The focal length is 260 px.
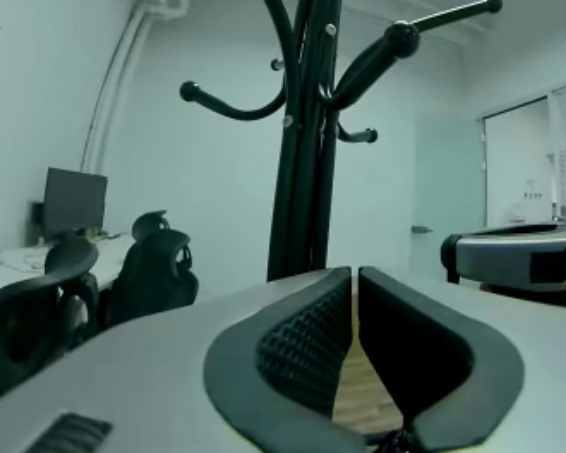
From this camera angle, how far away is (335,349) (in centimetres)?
10.2

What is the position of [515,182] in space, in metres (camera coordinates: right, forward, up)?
(2.571, 2.150, 0.323)

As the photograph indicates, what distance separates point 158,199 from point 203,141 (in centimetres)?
69.0

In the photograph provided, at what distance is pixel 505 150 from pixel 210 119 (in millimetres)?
3320

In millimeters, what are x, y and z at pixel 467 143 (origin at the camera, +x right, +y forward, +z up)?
(2337, 2624, 956)

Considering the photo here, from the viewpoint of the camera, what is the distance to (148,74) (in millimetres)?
2251

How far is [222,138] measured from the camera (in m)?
2.42

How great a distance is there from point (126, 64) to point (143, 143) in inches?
31.37

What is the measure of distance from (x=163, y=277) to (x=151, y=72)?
2.17m

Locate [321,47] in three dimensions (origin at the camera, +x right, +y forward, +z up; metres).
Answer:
(0.032, 0.219, 0.180)

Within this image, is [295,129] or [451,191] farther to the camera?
[451,191]

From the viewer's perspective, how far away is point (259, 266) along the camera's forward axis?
104.11 inches

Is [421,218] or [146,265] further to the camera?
[421,218]

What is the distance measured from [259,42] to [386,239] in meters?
2.55

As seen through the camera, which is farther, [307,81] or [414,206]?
[414,206]

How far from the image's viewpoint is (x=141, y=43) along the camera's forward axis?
212.7cm

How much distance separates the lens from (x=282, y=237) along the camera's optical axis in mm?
246

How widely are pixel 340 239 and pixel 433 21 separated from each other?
256.0 cm

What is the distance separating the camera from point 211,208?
8.261ft

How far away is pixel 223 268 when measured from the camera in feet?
8.60

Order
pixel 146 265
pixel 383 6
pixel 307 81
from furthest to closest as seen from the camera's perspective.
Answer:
1. pixel 383 6
2. pixel 146 265
3. pixel 307 81

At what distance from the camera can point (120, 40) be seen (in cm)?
195.9

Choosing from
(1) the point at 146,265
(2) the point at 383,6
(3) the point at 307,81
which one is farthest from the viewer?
(2) the point at 383,6
